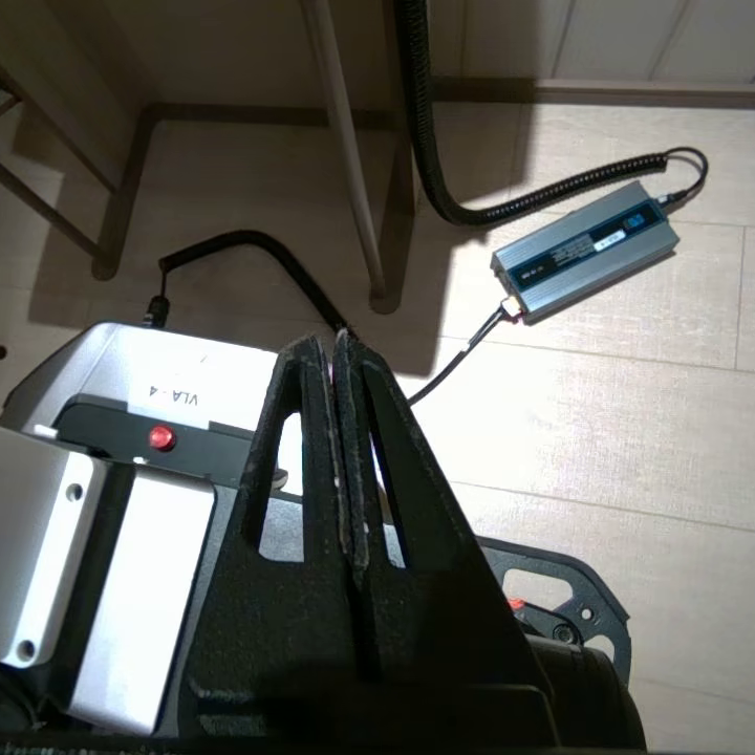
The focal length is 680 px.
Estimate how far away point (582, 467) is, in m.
0.91
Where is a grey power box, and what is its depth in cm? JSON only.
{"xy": [573, 258], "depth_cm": 92.5}
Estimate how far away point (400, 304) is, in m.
1.02
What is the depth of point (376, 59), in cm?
94.3
